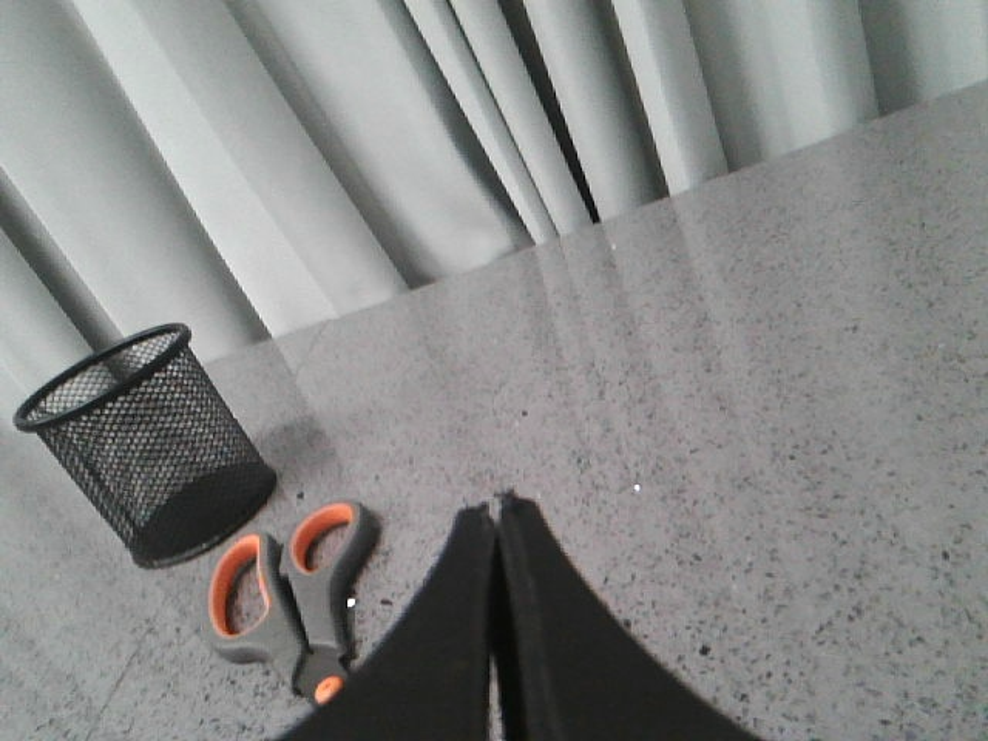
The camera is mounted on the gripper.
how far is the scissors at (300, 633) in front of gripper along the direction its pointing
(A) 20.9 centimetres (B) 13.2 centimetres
(B) 13.2 centimetres
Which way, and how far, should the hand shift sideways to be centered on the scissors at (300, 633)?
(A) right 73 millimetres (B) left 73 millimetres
(B) left 73 millimetres
